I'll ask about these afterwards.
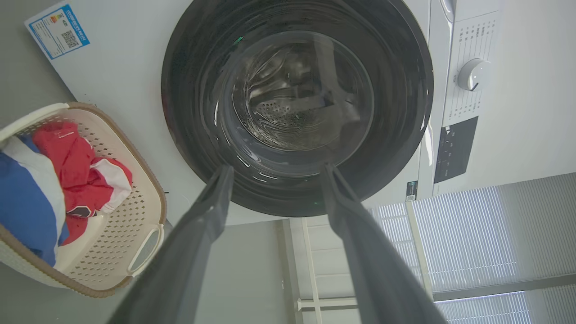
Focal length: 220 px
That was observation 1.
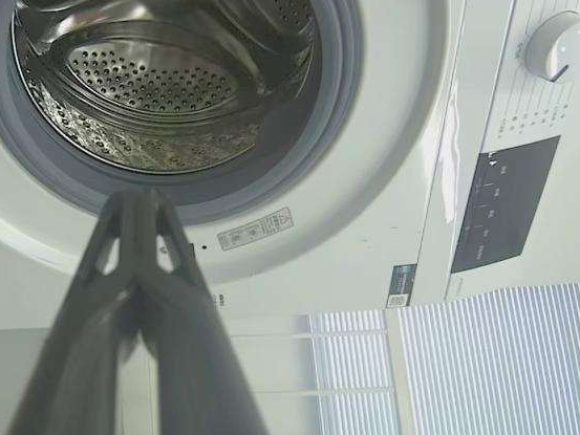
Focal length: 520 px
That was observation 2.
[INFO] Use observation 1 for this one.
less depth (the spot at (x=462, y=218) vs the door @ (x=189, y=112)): the door @ (x=189, y=112)
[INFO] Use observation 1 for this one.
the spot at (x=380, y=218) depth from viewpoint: 1710 mm
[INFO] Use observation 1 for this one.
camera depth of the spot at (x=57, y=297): 391 mm
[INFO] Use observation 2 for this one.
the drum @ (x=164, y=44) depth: 763 mm
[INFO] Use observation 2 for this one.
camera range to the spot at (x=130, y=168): 552 mm
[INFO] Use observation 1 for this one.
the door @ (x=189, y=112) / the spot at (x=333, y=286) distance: 1850 mm
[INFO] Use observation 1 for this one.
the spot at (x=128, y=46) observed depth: 396 mm
